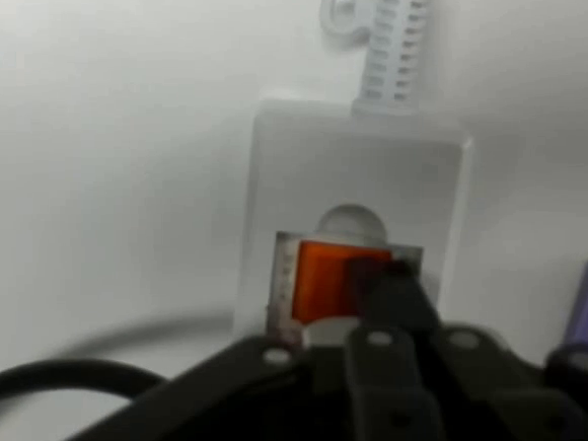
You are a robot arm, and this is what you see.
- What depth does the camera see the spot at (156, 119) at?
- 7.8 inches
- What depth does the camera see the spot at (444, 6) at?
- 7.5 inches
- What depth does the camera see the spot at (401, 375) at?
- 4.6 inches
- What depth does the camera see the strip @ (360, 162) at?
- 6.3 inches
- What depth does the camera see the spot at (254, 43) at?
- 7.6 inches
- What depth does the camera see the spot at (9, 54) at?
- 7.6 inches
